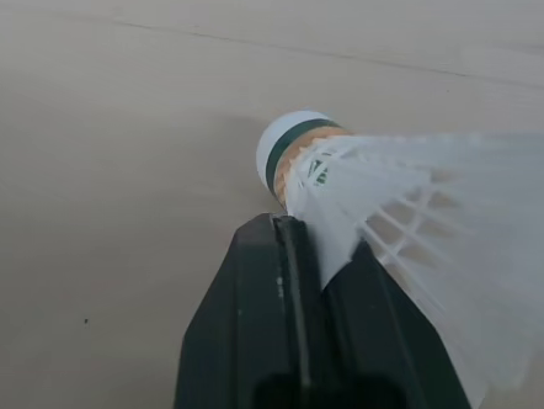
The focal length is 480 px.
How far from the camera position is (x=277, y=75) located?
0.18m

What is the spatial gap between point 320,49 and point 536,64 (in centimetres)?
10.5

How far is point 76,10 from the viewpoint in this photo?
18.7 cm

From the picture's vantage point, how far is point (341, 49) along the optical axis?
0.662ft

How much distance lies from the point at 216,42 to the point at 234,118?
0.05 meters

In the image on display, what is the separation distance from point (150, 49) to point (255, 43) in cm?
4.2

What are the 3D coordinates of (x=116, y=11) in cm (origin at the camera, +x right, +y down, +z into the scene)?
(-6.4, -7.9, 19.1)

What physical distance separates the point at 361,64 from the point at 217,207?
3.90 inches

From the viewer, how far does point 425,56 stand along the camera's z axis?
0.692 ft

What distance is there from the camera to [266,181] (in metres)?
0.13

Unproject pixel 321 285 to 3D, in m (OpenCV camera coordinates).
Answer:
(0.007, 0.011, 0.068)

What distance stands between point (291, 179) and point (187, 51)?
0.10 m

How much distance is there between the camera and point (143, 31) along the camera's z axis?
18.6 centimetres

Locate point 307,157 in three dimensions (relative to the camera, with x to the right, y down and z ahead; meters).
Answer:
(0.008, -0.011, 0.113)

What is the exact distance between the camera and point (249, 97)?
0.562ft

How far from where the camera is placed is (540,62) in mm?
226

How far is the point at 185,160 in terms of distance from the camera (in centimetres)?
14.5
